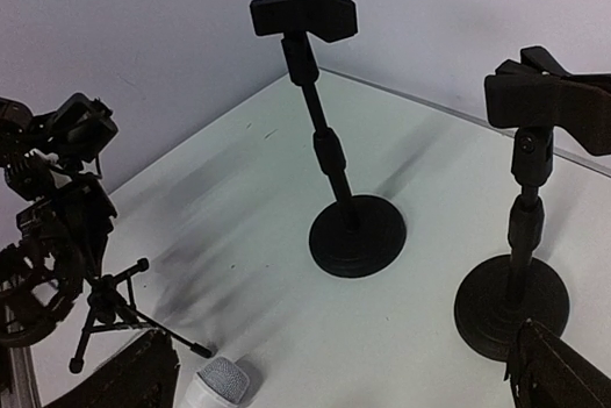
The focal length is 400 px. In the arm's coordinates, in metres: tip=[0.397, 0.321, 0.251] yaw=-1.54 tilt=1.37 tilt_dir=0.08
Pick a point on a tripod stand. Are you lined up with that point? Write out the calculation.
Tripod stand: pixel (109, 306)
Spot straight below the gripper: below the image
Gap right in the image ≈ -0.281 m
Gap up in the image ≈ 0.129 m
Image right, in the arm's axes = (cos(yaw), sin(yaw)) = (cos(-1.54), sin(-1.54)) = (0.031, -1.000)
Image up, in the arm's axes = (-sin(yaw), cos(yaw)) = (1.000, 0.031)
Move = gap right · image right + gap up · image up = -0.281 · (0.031, -1.000) + 0.129 · (1.000, 0.031) = (0.120, 0.285) m
New position = tip + move = (0.397, 0.321) + (0.120, 0.285) = (0.517, 0.606) m
Length of the move = √(0.120² + 0.285²) = 0.309 m
Lined up (within 0.02 m)? 0.309 ≥ 0.02, so no
